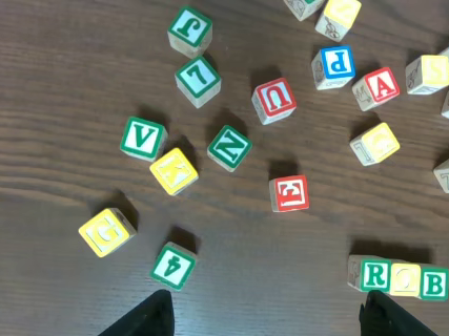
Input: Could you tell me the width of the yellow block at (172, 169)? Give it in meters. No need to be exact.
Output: 0.03 meters or so.
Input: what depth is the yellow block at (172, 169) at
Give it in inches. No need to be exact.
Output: 11 inches.
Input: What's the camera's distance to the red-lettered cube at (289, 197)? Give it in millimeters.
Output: Somewhere near 307 millimeters.
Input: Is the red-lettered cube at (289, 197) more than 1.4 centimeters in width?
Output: Yes.
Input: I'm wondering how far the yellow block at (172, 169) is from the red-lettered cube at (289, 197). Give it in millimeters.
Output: I'd say 105 millimeters.
